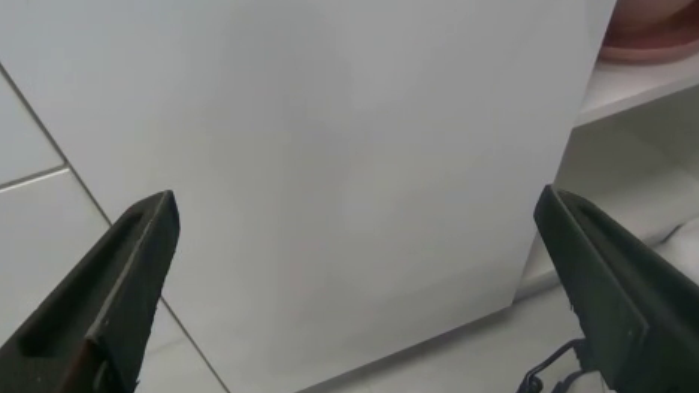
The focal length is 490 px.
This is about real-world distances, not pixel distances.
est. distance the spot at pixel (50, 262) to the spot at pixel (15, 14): 0.162 m
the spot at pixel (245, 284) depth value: 0.396 m
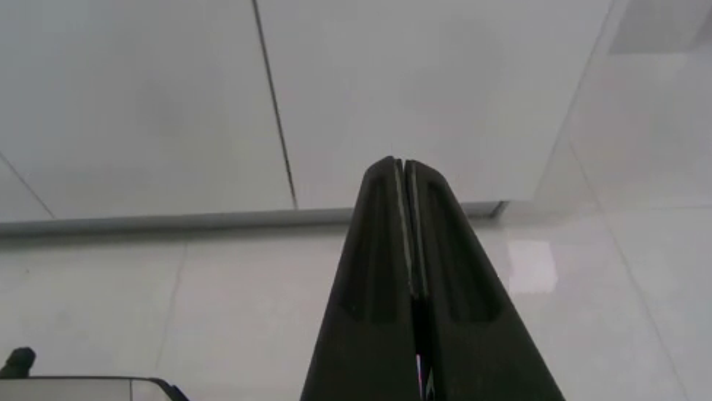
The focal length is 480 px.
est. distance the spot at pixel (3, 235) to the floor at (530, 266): 0.936 m
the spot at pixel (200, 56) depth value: 0.537 m
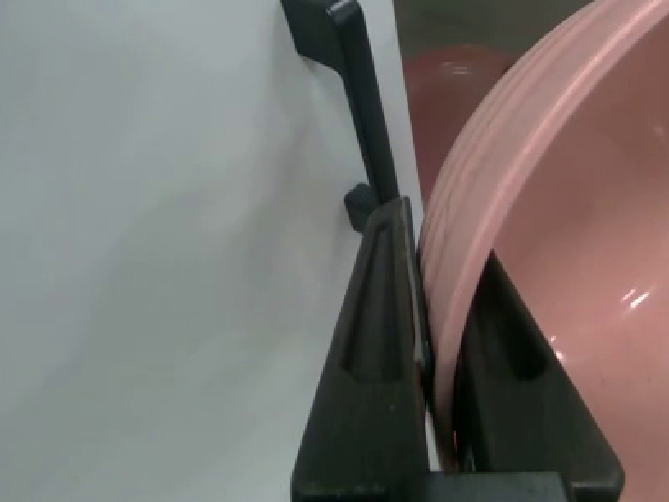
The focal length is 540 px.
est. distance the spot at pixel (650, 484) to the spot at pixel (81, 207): 0.166 m
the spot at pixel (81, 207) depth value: 0.127 m
